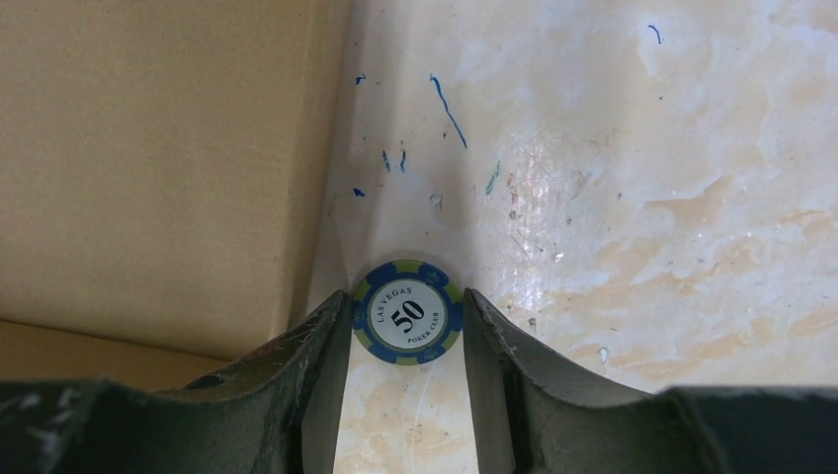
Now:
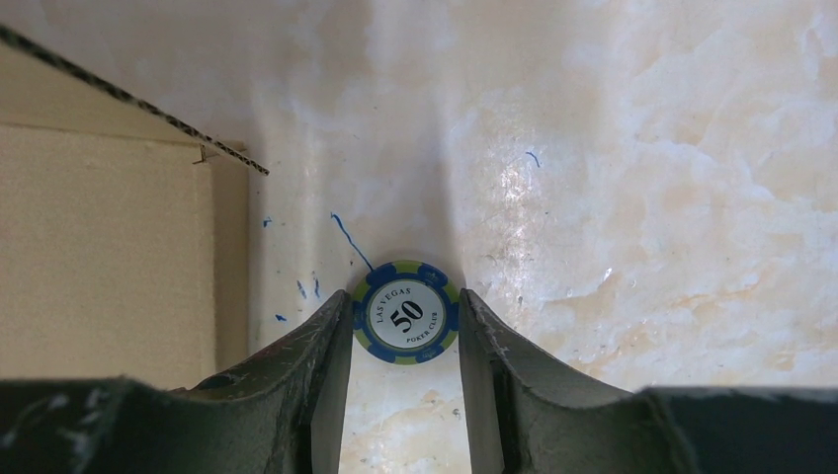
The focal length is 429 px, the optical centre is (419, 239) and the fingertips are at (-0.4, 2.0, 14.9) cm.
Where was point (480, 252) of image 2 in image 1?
[584, 136]
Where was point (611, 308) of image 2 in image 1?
[715, 216]
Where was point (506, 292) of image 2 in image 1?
[606, 186]
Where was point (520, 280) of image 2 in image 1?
[622, 174]
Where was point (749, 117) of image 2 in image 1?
out of view
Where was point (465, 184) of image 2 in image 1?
[579, 56]
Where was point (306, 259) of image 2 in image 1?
[397, 126]
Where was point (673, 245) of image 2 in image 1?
[793, 149]
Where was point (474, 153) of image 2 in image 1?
[594, 21]
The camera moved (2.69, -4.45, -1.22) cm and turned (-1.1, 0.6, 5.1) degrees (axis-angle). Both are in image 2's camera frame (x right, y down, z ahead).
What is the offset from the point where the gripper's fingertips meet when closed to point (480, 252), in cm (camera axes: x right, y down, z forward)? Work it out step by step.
Same point in image 1: (584, 136)
Lens distortion: small
Corrected for the turn = (584, 136) rotated by (1.1, -0.6, -5.1) degrees = (570, 114)
Shift in y = 114 - 252 = -138 px
Pixels from centre = 114 - 239 = -125 px
Depth = (focal length · move down - pixels from centre · move ahead) / shift = (429 · (-4.45) - (-125) · (-1.22)) / (-138) = (-1909.05 - 152.5) / (-138) = -2061.55 / (-138) = 14.9 cm
Right of the camera = (x - centre x) · depth / focal length = (480 - 419) · 14.9 / 429 = 2.1 cm
Down from the camera = (y - centre y) · depth / focal length = (252 - 239) · 14.9 / 429 = 0.5 cm
From the fingertips = (right, down, depth) - fingertips = (2.1, 0.5, 14.9) - (-0.4, 2.0, 14.9) = (2.5, -1.5, 0.0) cm
Would closing now pinch that exact spot? maybe
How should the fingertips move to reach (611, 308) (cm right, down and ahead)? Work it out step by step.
Same point in image 1: (715, 216)
Lens distortion: small
Corrected for the turn = (715, 216) rotated by (1.1, -0.6, -5.1) degrees = (705, 182)
Shift in y = 182 - 308 = -126 px
Pixels from centre = 182 - 239 = -57 px
Depth = (focal length · move down - pixels from centre · move ahead) / shift = (429 · (-4.45) - (-57) · (-1.22)) / (-126) = (-1909.05 - 69.54) / (-126) = -1978.59 / (-126) = 15.7 cm
Right of the camera = (x - centre x) · depth / focal length = (611 - 419) · 15.7 / 429 = 7.0 cm
Down from the camera = (y - centre y) · depth / focal length = (308 - 239) · 15.7 / 429 = 2.5 cm
From the fingertips = (right, down, depth) - fingertips = (7.0, 2.5, 15.7) - (-0.4, 2.0, 14.9) = (7.4, 0.5, 0.8) cm
Would closing now pinch that exact spot? no
